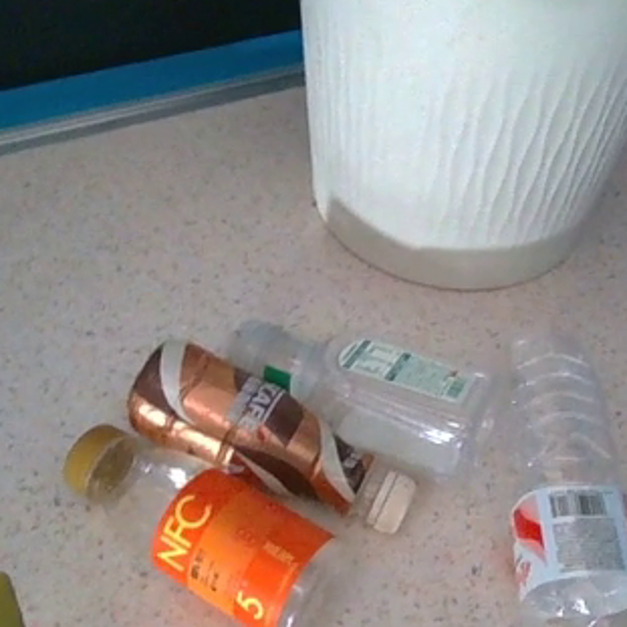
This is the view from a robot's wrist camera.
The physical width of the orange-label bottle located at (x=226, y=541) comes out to 7.5 cm.
